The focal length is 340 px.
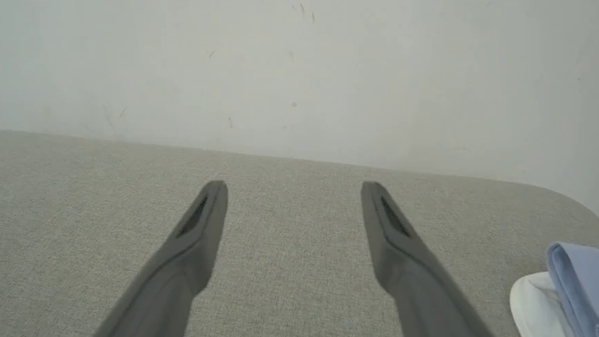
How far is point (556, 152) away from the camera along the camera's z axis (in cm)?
59.5

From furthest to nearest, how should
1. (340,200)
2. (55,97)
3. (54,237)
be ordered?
(55,97) → (340,200) → (54,237)

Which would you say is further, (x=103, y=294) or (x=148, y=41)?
(x=148, y=41)

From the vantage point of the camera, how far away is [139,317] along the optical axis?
6.6 centimetres

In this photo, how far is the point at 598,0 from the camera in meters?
0.471

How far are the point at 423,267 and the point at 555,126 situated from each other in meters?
0.651

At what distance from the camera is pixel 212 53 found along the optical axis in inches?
23.41

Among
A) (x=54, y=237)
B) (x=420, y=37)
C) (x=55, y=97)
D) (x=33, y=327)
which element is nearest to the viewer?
(x=33, y=327)

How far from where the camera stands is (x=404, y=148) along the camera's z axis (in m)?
0.634

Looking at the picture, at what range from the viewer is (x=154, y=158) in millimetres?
471

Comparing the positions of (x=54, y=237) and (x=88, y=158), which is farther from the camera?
(x=88, y=158)

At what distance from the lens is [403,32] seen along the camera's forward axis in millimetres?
533

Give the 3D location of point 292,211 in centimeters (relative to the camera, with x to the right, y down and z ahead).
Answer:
(-0.8, 4.6, 37.1)

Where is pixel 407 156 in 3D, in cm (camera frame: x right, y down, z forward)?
(20.3, -2.4, 64.1)

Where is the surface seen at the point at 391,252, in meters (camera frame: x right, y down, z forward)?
(0.022, 0.020, 0.083)

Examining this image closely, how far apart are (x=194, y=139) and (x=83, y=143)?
21.3cm

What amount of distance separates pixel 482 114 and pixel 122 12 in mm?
658

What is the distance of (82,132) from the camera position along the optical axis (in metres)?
0.719

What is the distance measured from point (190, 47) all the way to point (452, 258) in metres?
0.529

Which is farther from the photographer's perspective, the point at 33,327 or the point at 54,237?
the point at 54,237

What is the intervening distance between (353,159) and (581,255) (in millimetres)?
418

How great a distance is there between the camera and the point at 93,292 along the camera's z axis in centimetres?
26.5

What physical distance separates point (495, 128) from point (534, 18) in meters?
0.184
